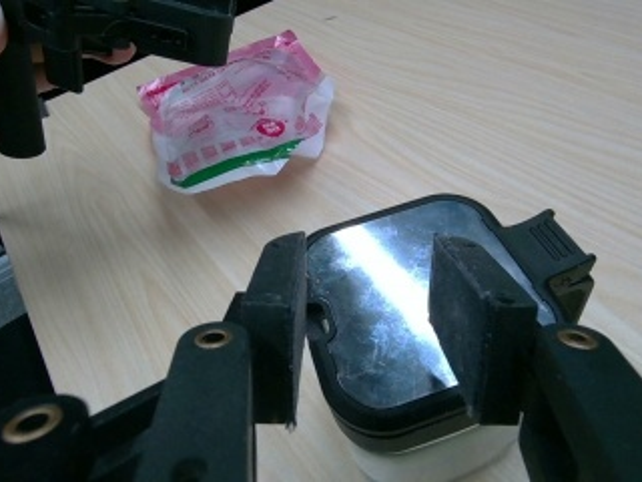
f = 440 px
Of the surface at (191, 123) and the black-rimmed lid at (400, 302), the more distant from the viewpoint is the surface at (191, 123).
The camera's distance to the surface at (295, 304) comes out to 77 millimetres.
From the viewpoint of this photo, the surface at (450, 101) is 348 millimetres away.
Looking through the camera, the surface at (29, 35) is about 175 millimetres away.
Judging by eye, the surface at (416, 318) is 134 millimetres from the camera.
